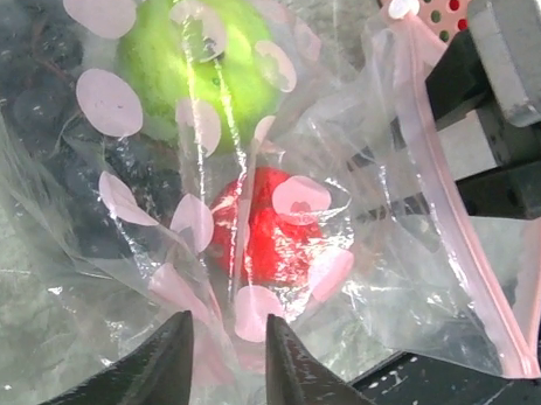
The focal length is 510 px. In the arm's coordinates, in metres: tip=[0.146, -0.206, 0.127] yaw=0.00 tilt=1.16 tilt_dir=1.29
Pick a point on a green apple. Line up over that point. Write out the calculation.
Green apple: at (178, 64)
Where the gripper would land: (108, 338)
Gap right in the image ≈ -0.003 m
Gap up in the image ≈ 0.104 m
Image right, in the arm's axes = (cos(yaw), sin(yaw)) = (cos(0.00), sin(0.00)) = (1.000, 0.000)
Image up, in the arm's axes = (-sin(yaw), cos(yaw)) = (0.000, 1.000)
Move = gap right × image right + gap up × image up = -0.003 × (1.000, 0.000) + 0.104 × (0.000, 1.000) = (-0.003, 0.104) m
New position = tip + move = (0.146, -0.206) + (-0.003, 0.104) = (0.143, -0.102) m
Length of the move = √((-0.003)² + 0.104²) = 0.104 m
Lined up before the move (within 0.02 m)? 0.104 ≥ 0.02, so no
